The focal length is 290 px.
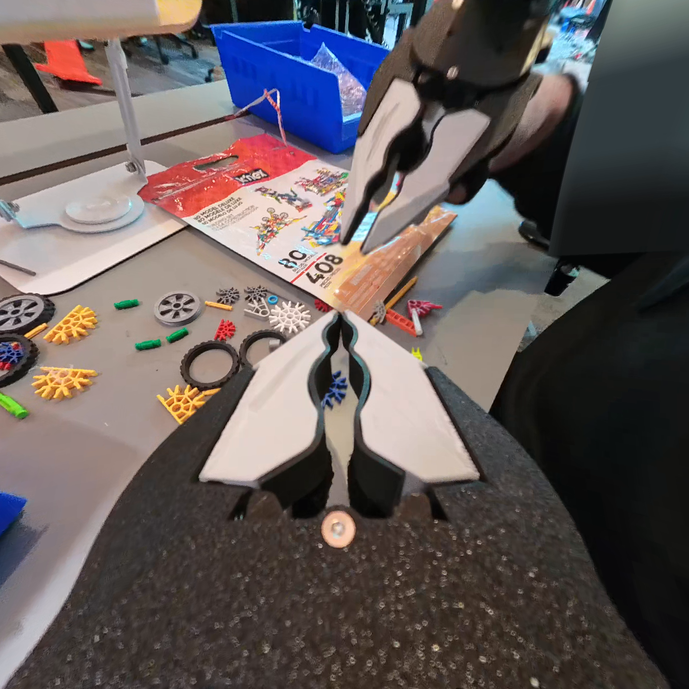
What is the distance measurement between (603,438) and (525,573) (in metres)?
0.21

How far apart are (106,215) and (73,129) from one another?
0.901ft

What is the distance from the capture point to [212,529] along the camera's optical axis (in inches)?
2.16

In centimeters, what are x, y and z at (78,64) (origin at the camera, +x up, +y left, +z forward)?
(217.2, 205.8, 223.9)

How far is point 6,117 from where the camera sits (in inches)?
74.75

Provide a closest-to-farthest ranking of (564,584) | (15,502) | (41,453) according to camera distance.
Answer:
(564,584), (15,502), (41,453)

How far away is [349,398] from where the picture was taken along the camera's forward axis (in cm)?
23.3

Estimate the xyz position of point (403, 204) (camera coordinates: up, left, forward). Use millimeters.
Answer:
(85, -35, 174)

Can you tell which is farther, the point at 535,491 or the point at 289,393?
the point at 289,393

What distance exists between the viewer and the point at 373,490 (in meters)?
0.07

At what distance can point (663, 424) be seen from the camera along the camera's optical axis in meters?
0.17

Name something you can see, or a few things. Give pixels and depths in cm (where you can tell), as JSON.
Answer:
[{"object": "blue snowflake connector", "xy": [333, 391]}, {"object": "printed bag", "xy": [261, 209], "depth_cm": 35.9}, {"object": "tabletop", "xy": [112, 429], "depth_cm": 20.1}]

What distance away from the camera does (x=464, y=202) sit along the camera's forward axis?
0.20 meters

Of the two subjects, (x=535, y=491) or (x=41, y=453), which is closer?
(x=535, y=491)

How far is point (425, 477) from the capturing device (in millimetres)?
63

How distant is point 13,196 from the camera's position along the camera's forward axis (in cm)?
33.4

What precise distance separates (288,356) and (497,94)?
0.19 metres

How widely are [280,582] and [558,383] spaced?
271 millimetres
